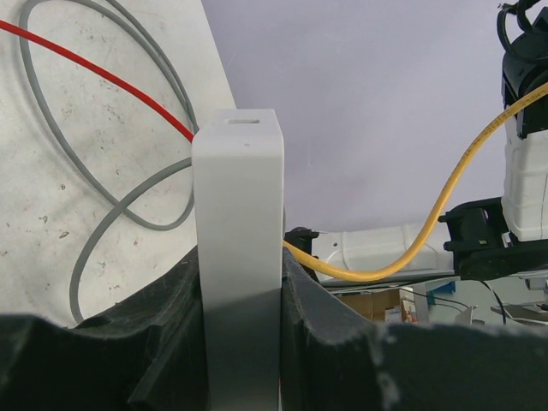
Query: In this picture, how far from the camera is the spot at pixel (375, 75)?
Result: Roughly 73.3 centimeters from the viewpoint.
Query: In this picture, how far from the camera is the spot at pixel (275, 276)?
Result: Roughly 10.0 centimeters from the viewpoint.
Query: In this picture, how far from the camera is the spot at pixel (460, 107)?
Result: Roughly 73.4 centimeters from the viewpoint.
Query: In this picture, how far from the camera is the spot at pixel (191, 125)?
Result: Roughly 57.1 centimeters from the viewpoint.
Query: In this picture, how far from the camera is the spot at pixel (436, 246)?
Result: Roughly 50.7 centimeters from the viewpoint.
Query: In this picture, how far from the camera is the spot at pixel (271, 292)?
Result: Roughly 10.2 centimeters from the viewpoint.
